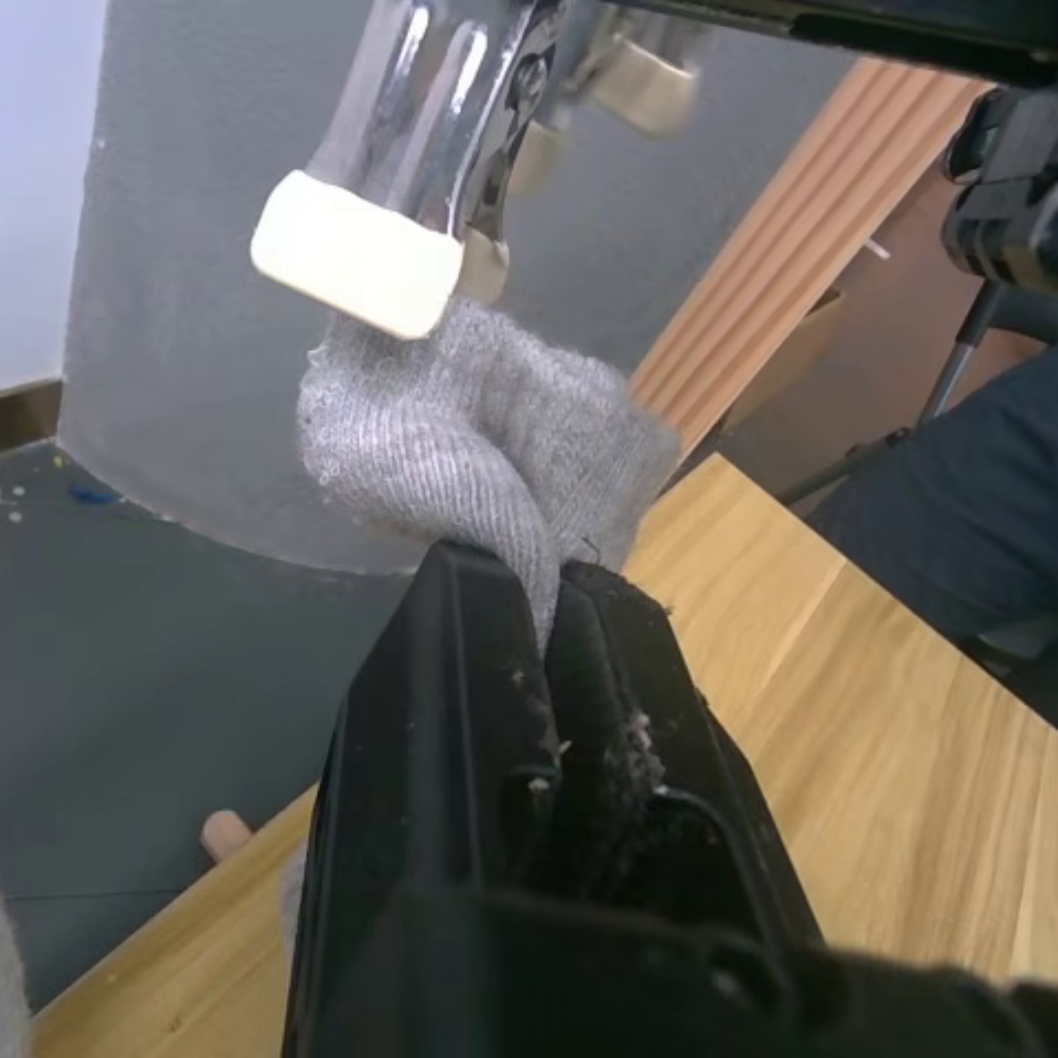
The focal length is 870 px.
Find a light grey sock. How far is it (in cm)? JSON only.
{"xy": [481, 452], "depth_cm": 9.1}
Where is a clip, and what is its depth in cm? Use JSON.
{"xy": [391, 166], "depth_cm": 9.1}
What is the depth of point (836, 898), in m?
0.270
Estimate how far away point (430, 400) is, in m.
0.098
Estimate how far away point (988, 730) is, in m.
0.359
